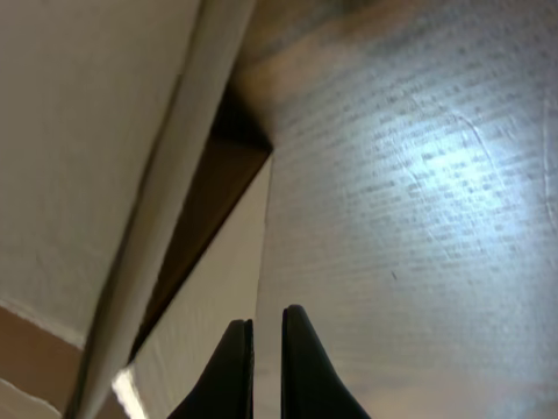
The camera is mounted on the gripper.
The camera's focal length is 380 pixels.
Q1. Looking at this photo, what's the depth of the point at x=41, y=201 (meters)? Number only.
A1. 0.085

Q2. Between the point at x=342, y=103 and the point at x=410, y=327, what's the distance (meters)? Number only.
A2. 0.124

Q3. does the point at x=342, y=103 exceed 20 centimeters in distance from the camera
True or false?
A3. False

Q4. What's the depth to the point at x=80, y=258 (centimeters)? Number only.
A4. 8.4

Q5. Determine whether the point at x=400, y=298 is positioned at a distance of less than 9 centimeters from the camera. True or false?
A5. False

